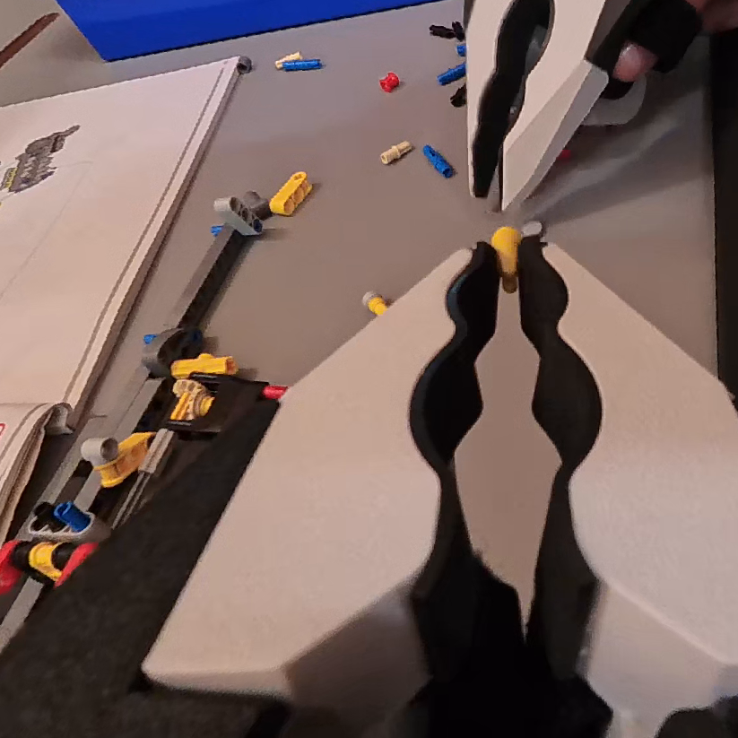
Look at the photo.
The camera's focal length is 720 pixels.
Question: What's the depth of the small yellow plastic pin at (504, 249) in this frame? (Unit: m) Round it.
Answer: Approximately 0.14 metres.

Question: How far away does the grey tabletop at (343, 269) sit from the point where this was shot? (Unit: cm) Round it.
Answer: Around 30 centimetres.

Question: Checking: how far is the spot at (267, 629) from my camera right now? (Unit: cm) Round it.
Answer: 7 centimetres or so.

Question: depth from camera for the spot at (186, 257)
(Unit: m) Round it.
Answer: Close to 0.35 metres.

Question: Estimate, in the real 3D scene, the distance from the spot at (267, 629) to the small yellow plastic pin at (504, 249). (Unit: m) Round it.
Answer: Around 0.09 metres.

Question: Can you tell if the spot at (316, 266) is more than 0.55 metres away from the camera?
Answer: No

